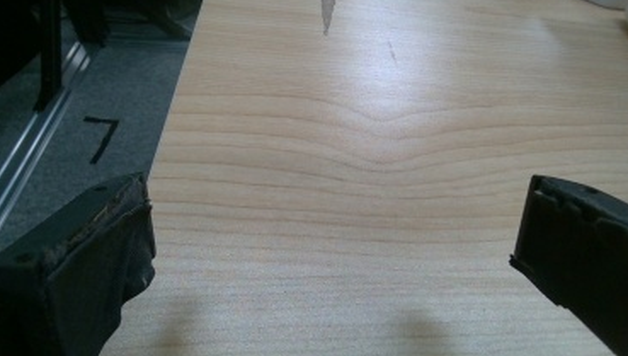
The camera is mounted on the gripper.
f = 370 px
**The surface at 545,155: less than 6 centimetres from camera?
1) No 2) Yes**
1

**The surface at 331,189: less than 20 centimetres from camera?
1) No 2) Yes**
2

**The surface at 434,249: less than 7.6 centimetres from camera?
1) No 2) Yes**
1

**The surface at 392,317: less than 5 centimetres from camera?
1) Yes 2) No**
2

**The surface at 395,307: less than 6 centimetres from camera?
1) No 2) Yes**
1

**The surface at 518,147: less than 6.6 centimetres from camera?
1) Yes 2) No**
2

